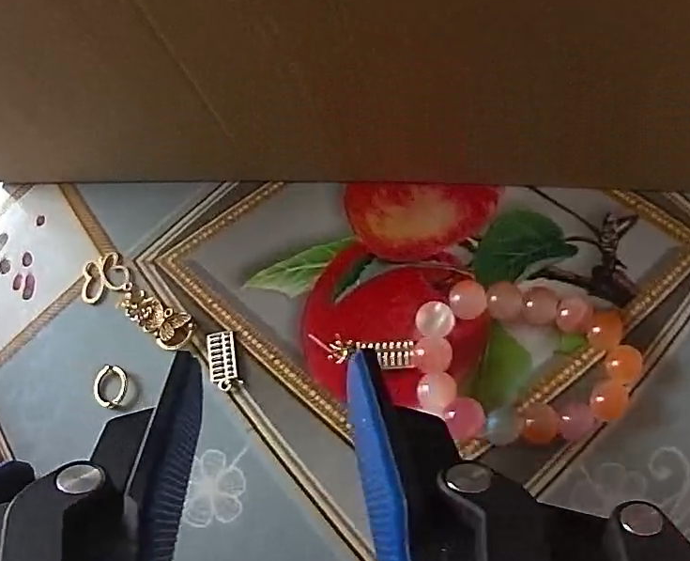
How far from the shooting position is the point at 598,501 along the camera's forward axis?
12.9 cm

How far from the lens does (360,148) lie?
15.8 cm

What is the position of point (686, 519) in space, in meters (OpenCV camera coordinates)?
(0.089, 0.062, 0.121)

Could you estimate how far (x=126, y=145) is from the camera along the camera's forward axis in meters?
0.171

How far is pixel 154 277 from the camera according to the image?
7.11 inches

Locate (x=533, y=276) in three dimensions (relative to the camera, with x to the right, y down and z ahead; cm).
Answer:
(5.3, 0.0, 15.5)

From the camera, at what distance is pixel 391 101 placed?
0.445 feet

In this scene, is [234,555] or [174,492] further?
[234,555]

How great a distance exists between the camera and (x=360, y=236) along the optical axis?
0.171 meters

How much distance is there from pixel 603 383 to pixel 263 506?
0.093m

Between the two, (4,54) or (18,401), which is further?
(18,401)

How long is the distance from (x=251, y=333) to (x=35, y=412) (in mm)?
80

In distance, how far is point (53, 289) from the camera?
0.187 meters

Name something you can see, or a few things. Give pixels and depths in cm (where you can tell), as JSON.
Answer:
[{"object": "gold ring", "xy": [113, 388]}, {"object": "small gold pin", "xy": [398, 354], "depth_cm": 15.3}, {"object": "butterfly charm", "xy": [175, 330], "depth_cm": 16.9}, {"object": "small silver ladder-shaped charm", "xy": [223, 360], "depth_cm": 16.4}]

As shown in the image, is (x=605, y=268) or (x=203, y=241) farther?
(x=203, y=241)

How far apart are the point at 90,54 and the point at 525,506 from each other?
0.137 metres

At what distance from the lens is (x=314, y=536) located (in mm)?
139

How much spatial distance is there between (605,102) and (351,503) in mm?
116
